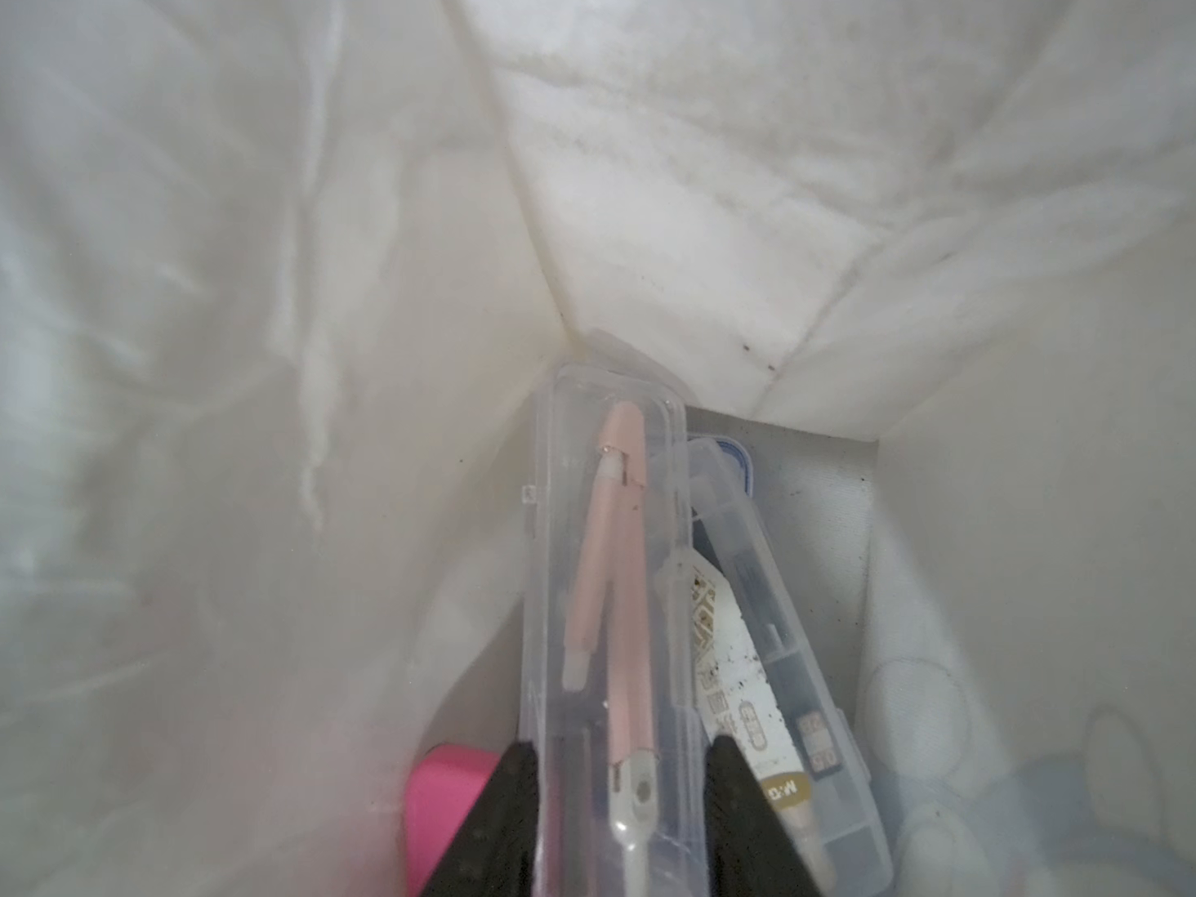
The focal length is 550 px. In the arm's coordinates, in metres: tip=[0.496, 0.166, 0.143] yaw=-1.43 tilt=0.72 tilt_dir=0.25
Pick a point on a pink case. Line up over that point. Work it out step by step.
Pink case: pixel (448, 779)
Going straight down, the gripper lands at: (615, 770)
Gap right in the image ≈ -0.046 m
Gap up in the image ≈ -0.013 m
Image right, in the arm's axes = (cos(yaw), sin(yaw)) = (cos(-1.43), sin(-1.43)) = (0.140, -0.990)
Image up, in the arm's axes = (-sin(yaw), cos(yaw)) = (0.990, 0.140)
Move = gap right × image right + gap up × image up = -0.046 × (0.140, -0.990) + (-0.013) × (0.990, 0.140) = (-0.019, 0.044) m
Goal = tip + move = (0.496, 0.166) + (-0.019, 0.044) = (0.477, 0.210) m
Distance to move = √((-0.019)² + 0.044²) = 0.048 m
Lined up to begin with (within 0.02 m)? 0.048 ≥ 0.02, so no
